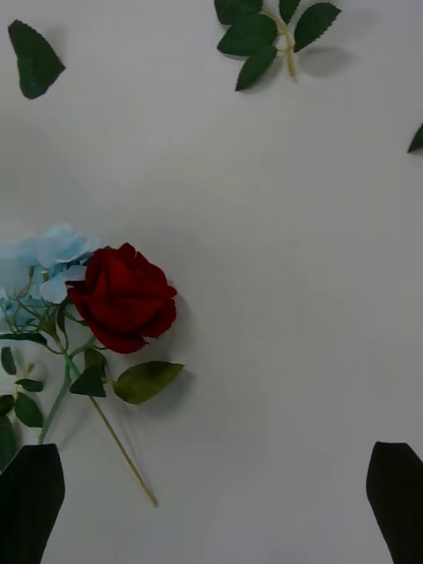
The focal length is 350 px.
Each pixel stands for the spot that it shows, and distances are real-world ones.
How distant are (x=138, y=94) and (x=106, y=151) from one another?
0.232 ft

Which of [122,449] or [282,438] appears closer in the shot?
[282,438]

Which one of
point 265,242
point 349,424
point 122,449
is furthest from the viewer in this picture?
point 122,449

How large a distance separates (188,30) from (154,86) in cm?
6.4

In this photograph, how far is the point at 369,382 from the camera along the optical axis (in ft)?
0.77

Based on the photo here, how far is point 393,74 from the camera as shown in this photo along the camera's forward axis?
0.812 feet

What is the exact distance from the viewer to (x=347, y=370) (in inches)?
9.53

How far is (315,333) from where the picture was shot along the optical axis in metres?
0.26

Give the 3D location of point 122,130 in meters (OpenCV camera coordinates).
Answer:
(-0.094, -0.169, 0.382)

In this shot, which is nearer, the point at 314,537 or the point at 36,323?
the point at 314,537

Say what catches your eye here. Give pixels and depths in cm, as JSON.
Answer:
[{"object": "red flower", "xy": [123, 299], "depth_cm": 27.1}]

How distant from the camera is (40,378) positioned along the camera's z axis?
0.41 meters

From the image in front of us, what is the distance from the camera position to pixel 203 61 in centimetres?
33.6

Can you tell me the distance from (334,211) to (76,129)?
0.33 metres

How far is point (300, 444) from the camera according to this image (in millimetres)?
252

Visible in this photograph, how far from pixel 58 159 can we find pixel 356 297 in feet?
1.27

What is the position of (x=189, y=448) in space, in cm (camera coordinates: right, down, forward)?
(-1.5, 14.2, 29.7)

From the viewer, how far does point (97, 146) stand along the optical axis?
0.40m
